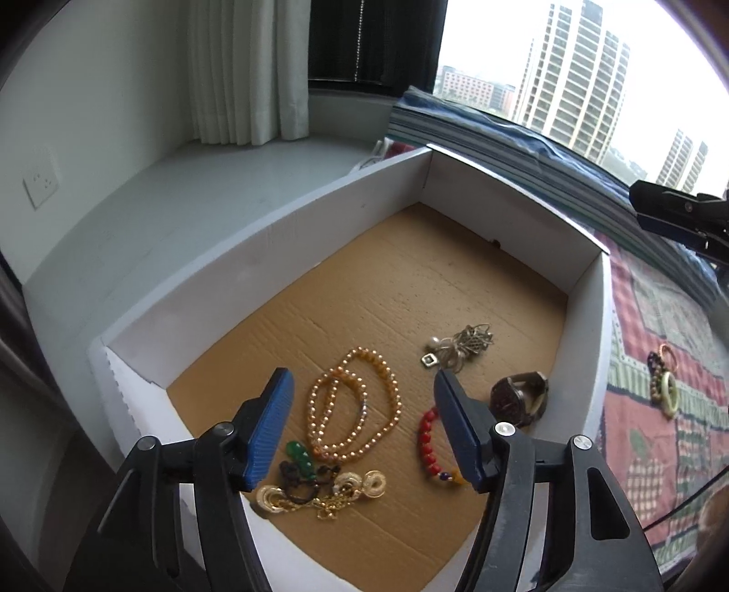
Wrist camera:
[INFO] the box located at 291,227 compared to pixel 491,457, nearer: Pixel 491,457.
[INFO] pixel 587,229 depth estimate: 18.9 inches.
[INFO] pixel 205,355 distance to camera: 9.7 inches.
